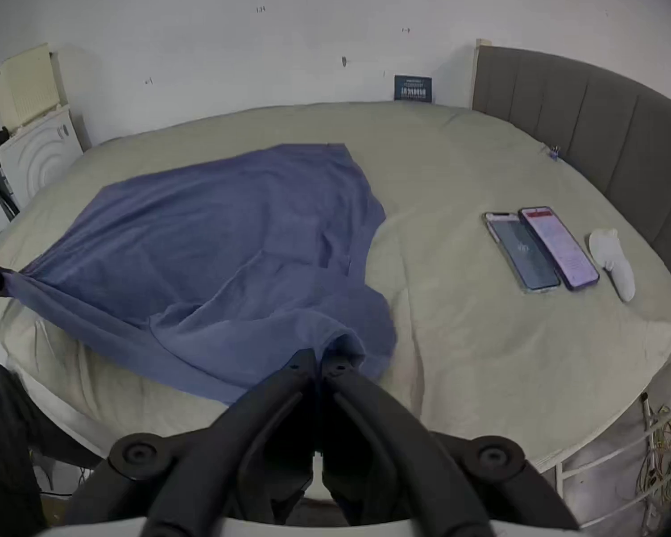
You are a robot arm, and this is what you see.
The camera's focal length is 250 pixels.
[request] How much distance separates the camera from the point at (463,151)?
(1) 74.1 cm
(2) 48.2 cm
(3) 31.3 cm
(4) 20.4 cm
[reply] (2) 48.2 cm
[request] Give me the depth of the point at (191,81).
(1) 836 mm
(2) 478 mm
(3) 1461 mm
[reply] (1) 836 mm
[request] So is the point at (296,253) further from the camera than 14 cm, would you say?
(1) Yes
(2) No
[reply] (1) Yes
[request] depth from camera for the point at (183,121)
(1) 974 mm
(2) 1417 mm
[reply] (1) 974 mm
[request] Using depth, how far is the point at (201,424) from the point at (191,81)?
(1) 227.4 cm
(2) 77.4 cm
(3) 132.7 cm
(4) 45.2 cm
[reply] (3) 132.7 cm
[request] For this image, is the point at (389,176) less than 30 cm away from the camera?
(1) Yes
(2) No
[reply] (2) No
